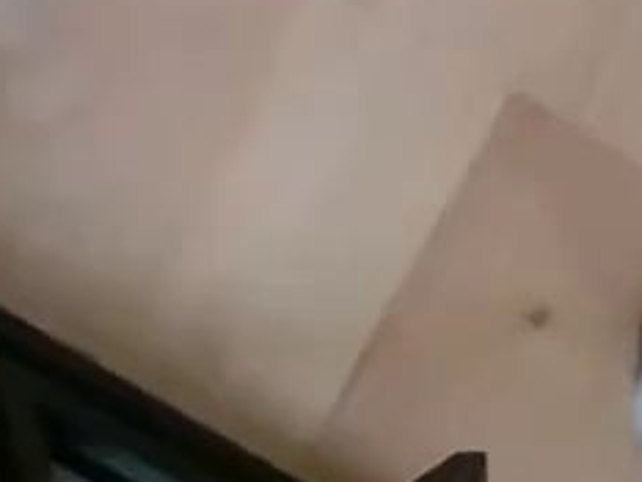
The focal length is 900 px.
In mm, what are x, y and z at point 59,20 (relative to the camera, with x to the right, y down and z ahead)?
(-50, -44, 203)

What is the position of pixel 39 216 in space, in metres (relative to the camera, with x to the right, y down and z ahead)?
(-0.060, -0.005, 0.219)

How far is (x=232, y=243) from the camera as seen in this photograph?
0.205 metres

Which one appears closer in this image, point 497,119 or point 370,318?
point 497,119

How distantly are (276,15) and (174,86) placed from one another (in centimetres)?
2.7

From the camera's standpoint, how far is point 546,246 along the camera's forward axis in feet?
0.590

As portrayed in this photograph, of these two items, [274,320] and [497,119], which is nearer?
[497,119]

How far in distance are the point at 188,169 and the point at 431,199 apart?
0.053m

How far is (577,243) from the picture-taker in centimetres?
17.7

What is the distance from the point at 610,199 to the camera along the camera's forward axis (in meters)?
0.172

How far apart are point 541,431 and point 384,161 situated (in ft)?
0.226

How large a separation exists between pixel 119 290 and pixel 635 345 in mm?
117

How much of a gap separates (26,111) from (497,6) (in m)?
0.104

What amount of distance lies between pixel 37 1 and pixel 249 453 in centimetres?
10.6

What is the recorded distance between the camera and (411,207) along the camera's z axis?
0.617 feet

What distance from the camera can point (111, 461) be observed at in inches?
8.25

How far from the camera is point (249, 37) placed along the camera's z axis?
0.189 metres

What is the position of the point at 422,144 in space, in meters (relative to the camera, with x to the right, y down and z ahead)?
(0.021, -0.019, 0.183)

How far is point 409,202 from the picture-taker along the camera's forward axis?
0.616ft

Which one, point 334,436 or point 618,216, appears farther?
point 334,436

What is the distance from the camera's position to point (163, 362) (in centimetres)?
22.1
